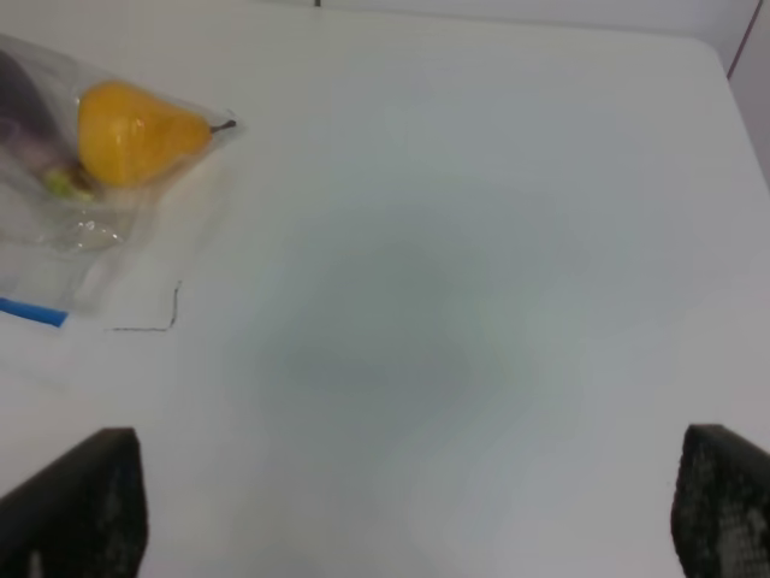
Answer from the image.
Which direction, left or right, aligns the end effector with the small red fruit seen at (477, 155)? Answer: The camera can't see the small red fruit from here.
